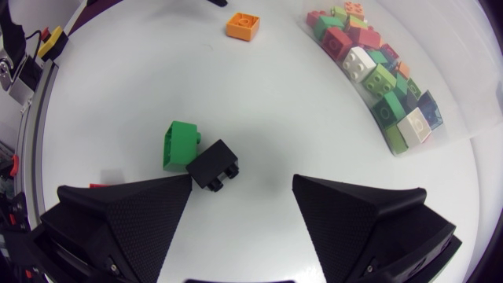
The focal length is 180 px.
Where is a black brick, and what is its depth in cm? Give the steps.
Pixel: (212, 166)
Opposite edges: (197, 182), (232, 152)
Apparent size = √((232 − 197)² + (182 − 152)²) = 46 px
Actual size ≈ 3.1 cm
Distance = focal length × actual size / apparent size = 180 × 3.1 / 46 = 12.1 cm
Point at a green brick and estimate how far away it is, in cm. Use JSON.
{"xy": [180, 145], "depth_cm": 11.8}
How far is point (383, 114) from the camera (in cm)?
14.9
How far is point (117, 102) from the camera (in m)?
0.17
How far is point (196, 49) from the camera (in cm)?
19.6
